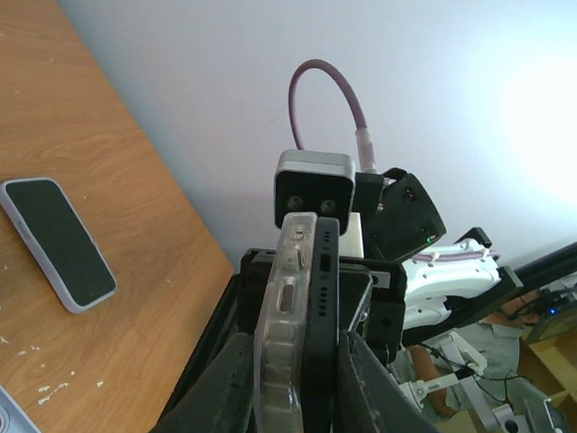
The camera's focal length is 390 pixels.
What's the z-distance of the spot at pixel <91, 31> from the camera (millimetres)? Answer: around 741 millimeters
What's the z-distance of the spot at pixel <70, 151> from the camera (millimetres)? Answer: around 517 millimeters
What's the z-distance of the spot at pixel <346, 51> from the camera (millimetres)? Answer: around 710 millimeters
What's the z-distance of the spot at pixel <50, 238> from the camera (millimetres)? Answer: around 398 millimeters
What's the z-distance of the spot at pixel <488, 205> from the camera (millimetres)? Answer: around 762 millimeters
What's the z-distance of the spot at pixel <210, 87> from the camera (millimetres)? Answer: around 751 millimeters
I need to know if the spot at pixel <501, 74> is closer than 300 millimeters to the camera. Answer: no
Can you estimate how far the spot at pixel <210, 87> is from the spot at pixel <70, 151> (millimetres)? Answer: around 318 millimeters
